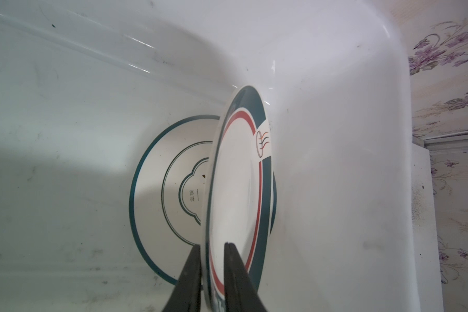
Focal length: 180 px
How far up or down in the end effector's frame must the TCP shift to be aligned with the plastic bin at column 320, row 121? Up by 2.7 cm
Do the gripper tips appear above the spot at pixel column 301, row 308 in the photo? Yes
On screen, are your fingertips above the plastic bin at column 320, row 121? No
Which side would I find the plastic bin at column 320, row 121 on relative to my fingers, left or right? Right
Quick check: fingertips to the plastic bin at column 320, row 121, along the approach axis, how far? Approx. 13.7 cm
